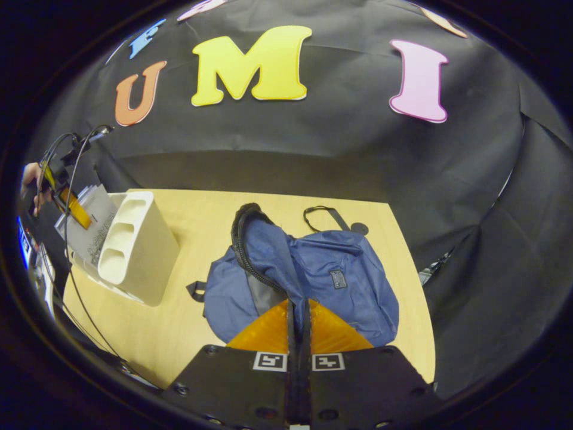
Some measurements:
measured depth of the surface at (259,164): 613 mm.
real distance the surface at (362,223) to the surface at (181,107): 751 mm.
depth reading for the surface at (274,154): 576 mm.
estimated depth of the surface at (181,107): 499 mm.
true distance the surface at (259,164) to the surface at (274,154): 67 mm.
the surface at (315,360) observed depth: 58 mm.
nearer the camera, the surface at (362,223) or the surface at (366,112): The surface at (366,112).
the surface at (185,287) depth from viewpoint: 389 mm.
